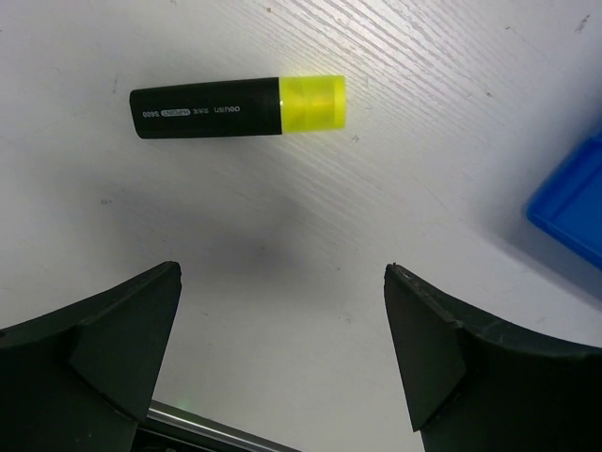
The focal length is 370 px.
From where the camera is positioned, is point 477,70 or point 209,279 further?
point 209,279

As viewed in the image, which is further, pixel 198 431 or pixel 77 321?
pixel 198 431

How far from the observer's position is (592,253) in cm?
18.3

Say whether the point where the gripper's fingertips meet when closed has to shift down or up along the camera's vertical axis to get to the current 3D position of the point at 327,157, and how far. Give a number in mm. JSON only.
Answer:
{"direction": "up", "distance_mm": 57}

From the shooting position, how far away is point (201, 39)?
0.176 meters

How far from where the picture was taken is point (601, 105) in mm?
203

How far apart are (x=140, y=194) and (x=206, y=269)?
0.060 m

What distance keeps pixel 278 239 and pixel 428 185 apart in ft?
0.308

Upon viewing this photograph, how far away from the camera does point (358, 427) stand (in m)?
0.303

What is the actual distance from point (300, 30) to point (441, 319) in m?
0.150

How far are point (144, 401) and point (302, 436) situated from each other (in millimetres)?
226

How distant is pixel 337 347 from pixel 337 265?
0.224 ft

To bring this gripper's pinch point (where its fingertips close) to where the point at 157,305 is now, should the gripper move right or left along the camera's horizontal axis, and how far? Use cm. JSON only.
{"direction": "left", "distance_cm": 4.1}

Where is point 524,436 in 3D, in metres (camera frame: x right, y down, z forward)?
(0.040, 0.035, 0.063)

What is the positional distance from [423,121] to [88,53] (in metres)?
0.173

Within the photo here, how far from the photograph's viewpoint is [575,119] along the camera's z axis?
0.205m

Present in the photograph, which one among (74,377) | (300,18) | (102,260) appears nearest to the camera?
(74,377)

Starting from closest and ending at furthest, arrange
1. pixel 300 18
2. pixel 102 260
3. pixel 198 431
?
pixel 300 18
pixel 102 260
pixel 198 431

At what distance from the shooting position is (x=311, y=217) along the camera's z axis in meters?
0.220

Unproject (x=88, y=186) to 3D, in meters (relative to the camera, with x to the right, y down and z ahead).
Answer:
(-0.113, -0.024, 0.203)

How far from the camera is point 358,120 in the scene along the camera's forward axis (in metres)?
0.197

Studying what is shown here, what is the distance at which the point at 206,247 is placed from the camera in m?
0.223

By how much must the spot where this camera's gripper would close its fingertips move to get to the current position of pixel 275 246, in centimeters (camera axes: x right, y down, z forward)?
(-0.6, -0.7, 7.7)

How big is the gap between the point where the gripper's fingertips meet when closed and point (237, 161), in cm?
8.0

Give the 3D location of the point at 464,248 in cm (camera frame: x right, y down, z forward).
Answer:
(10.9, 1.2, 23.6)

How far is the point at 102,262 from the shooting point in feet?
0.731

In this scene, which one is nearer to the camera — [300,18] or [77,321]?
[77,321]
